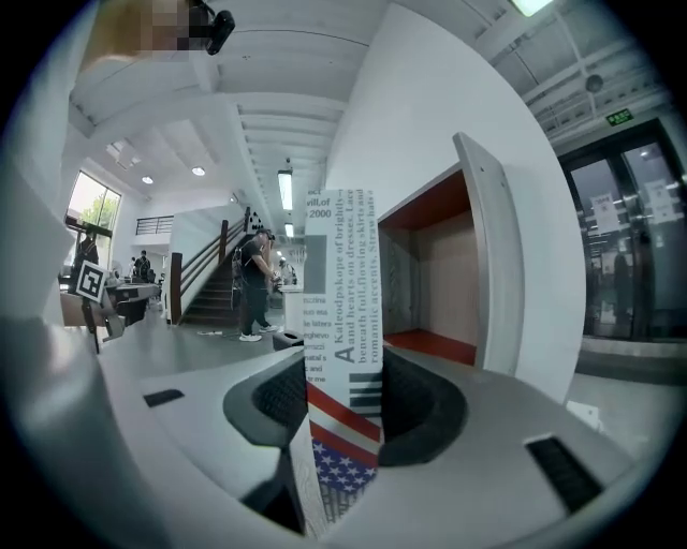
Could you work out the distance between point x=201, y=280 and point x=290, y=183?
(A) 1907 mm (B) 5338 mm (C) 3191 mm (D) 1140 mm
C
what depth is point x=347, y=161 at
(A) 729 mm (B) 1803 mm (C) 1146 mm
C
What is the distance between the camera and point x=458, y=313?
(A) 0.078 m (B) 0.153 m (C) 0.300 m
C
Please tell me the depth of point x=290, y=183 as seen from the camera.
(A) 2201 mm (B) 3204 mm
A
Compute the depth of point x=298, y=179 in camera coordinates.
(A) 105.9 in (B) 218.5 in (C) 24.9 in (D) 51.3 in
A
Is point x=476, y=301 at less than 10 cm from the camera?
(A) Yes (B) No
B
